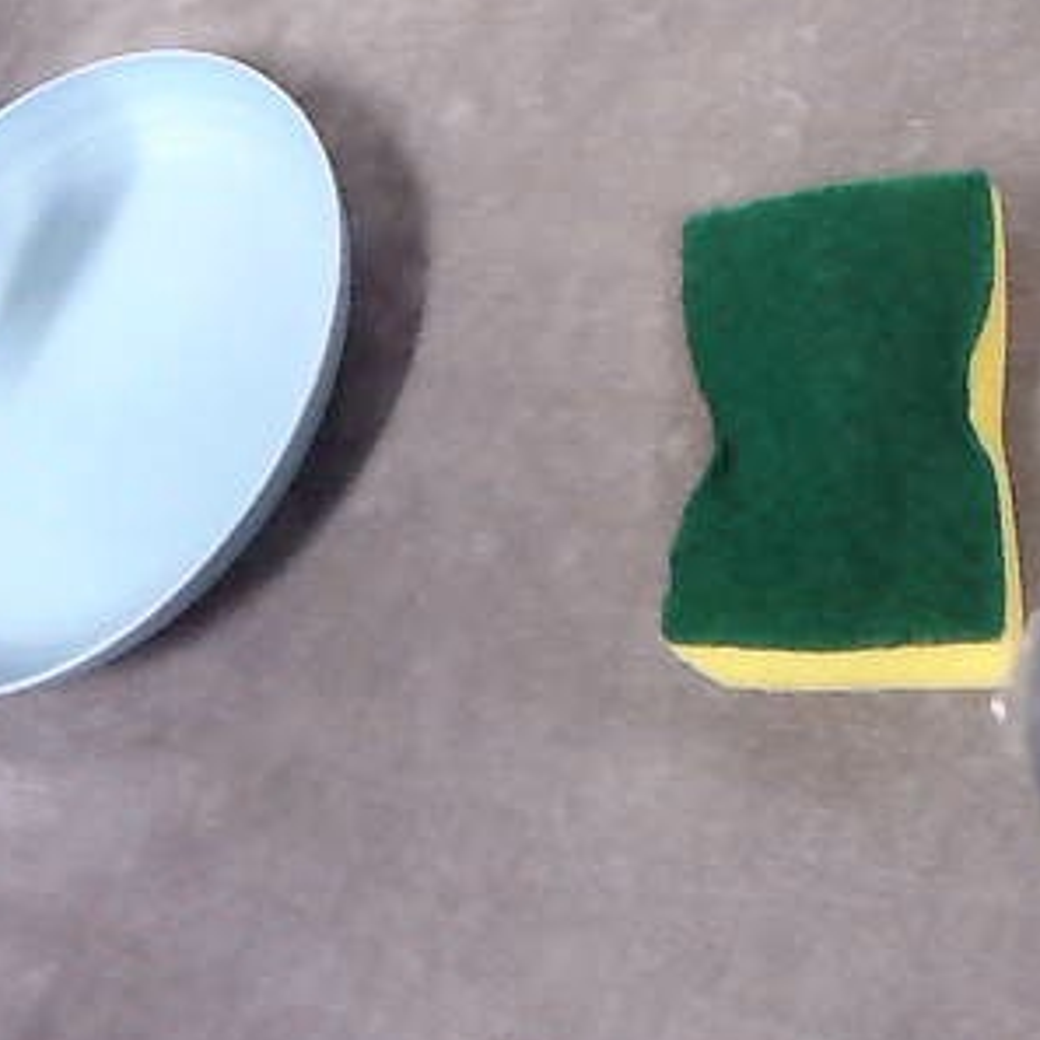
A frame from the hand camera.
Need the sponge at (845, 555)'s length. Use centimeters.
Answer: 10.3
